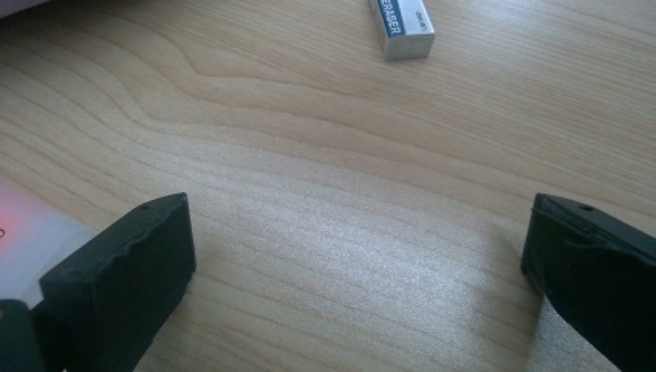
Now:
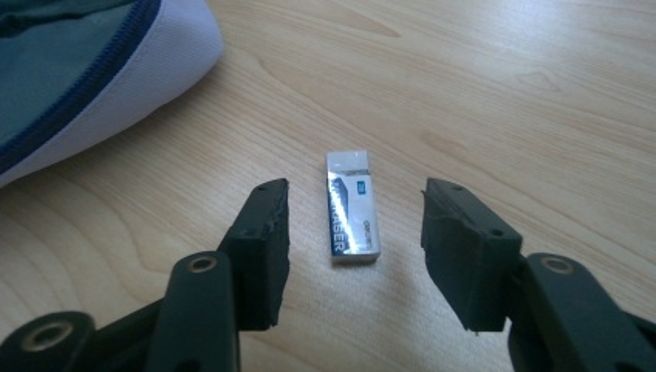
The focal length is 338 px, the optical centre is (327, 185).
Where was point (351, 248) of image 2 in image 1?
[406, 32]
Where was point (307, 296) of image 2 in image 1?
[365, 86]
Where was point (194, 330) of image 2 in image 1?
on the gripper
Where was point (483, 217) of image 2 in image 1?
on the gripper
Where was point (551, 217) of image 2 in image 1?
[589, 20]
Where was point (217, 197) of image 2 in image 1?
[264, 20]
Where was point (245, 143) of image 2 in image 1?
out of view
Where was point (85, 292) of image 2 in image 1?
[141, 95]
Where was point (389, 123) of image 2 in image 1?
out of view
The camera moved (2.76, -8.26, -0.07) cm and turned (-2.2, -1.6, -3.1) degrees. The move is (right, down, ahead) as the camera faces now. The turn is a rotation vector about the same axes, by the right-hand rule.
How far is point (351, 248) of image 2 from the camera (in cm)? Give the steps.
Same point in image 1: (406, 32)
Lens distortion: small
With the camera's turn undone = (406, 32) rotated by (2.2, 1.6, 3.1) degrees = (426, 20)
Disparity in y = 20 − 248 = -228 px
Pixels from centre = 20 − 185 = -165 px
Depth = (focal length × move down − pixels from centre × move ahead) ÷ disparity = (338 × (-8.26) − (-165) × (-0.07)) ÷ (-228) = (-2791.88 − 11.55) ÷ (-228) = -2803.43 ÷ (-228) = 12.3 cm
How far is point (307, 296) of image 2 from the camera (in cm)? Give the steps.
Same point in image 1: (365, 86)
Lens distortion: small
With the camera's turn undone = (365, 86) rotated by (2.2, 1.6, 3.1) degrees = (381, 74)
Disparity in y = 74 − 296 = -222 px
Pixels from centre = 74 − 185 = -111 px
Depth = (focal length × move down − pixels from centre × move ahead) ÷ disparity = (338 × (-8.26) − (-111) × (-0.07)) ÷ (-222) = (-2791.88 − 7.77) ÷ (-222) = -2799.65 ÷ (-222) = 12.6 cm
